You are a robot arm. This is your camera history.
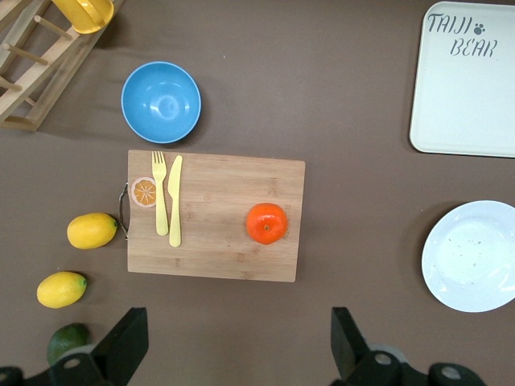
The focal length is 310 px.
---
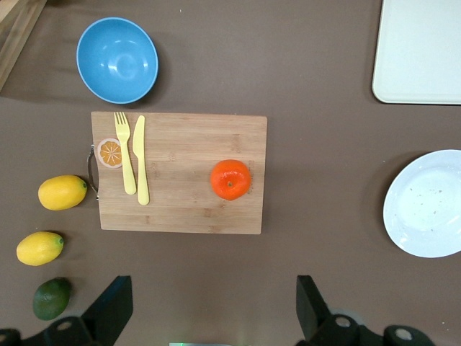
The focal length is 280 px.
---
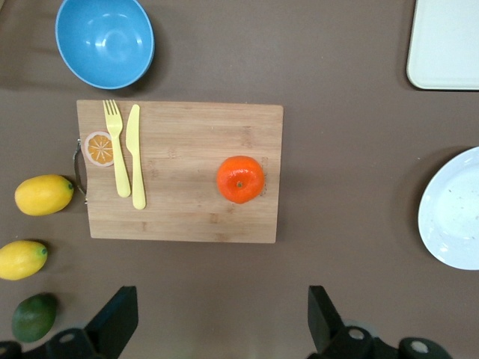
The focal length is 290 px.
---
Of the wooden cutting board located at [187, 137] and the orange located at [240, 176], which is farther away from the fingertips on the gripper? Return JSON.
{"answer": "wooden cutting board"}
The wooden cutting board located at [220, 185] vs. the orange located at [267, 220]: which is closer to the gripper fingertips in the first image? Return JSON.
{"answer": "orange"}
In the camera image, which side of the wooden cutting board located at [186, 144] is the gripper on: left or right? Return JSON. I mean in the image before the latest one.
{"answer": "right"}
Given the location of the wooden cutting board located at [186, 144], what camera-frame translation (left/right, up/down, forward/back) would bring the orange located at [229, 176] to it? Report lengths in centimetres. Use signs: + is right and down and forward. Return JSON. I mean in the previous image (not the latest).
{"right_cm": -8.2, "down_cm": -6.1, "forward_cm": 4.3}
